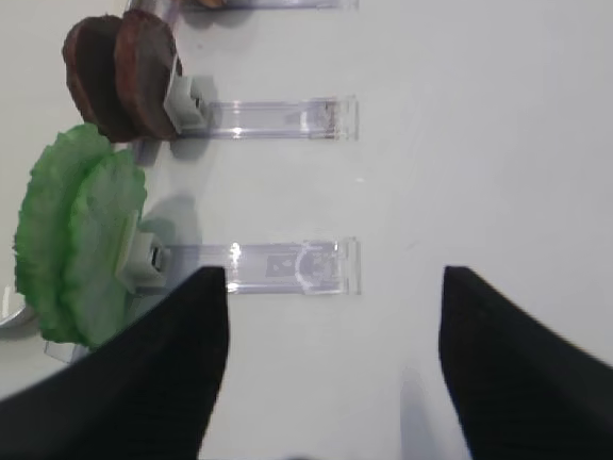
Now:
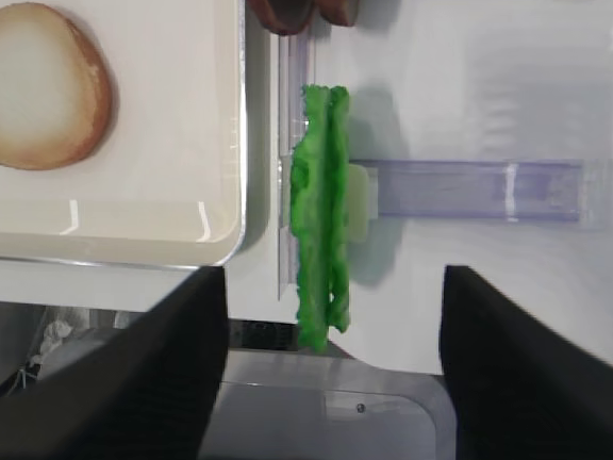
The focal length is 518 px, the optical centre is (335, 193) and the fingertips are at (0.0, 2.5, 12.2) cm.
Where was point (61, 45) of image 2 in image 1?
out of view
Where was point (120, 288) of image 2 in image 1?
out of view
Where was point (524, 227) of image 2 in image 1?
[293, 299]
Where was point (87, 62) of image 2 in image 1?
out of view
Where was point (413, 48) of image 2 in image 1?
[214, 171]
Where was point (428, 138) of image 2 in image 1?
[220, 232]
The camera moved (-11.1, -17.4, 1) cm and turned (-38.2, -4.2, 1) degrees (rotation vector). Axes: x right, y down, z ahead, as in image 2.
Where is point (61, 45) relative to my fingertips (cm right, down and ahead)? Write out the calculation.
Match in image 1: out of view, so can't triangulate
Depth by eye ≈ 29.8 cm
Right of the camera ≈ -15.6 cm
Down from the camera ≈ -8.4 cm
Offset = (right, down, depth) - fingertips = (-15.6, -8.4, 29.8) - (0.0, 2.5, 12.2) = (-15.6, -10.9, 17.6) cm
Between the fingers? no
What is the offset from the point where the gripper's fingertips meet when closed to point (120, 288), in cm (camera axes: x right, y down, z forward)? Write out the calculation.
Match in image 1: out of view, so can't triangulate
Depth by eye ≈ 33.8 cm
Right of the camera ≈ -13.9 cm
Down from the camera ≈ 6.1 cm
Offset = (right, down, depth) - fingertips = (-13.9, 6.1, 33.8) - (0.0, 2.5, 12.2) = (-13.9, 3.6, 21.6) cm
Between the fingers? no
